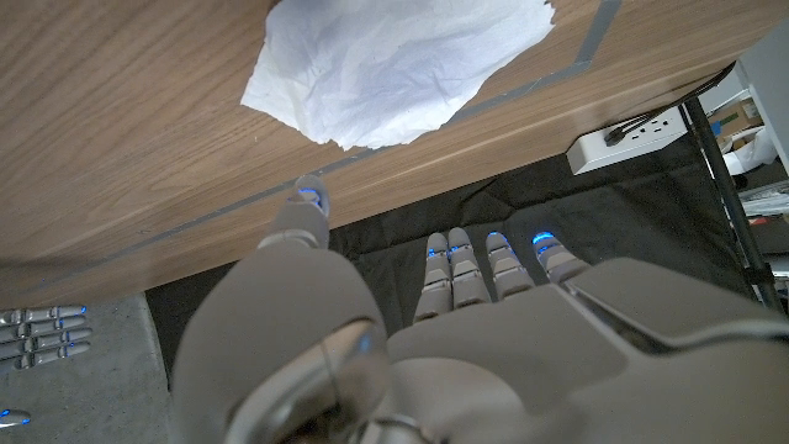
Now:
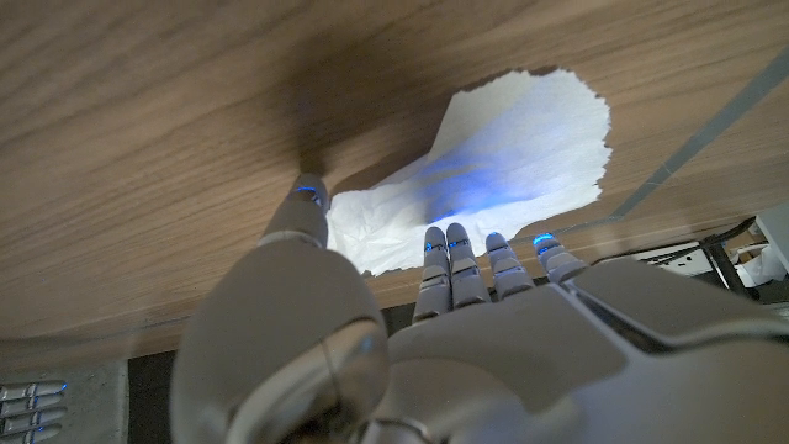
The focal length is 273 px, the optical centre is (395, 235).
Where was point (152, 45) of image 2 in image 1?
out of view
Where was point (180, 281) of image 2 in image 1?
[155, 172]
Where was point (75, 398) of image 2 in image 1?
[107, 328]
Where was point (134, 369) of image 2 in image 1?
[154, 301]
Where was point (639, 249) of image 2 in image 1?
[617, 120]
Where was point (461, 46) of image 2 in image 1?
out of view
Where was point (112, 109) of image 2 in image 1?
out of view
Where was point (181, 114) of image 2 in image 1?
out of view
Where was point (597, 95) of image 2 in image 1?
out of view
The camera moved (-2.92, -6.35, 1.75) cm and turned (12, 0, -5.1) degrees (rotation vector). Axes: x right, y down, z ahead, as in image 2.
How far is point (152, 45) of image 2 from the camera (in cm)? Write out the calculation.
Same point in image 1: out of view, so can't triangulate
Depth by eye ~ 8.3 cm
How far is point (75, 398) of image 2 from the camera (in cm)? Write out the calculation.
Same point in image 1: (107, 328)
Lens distortion: small, but non-square pixels can throw off triangulation
Depth by eye ~ 77.1 cm
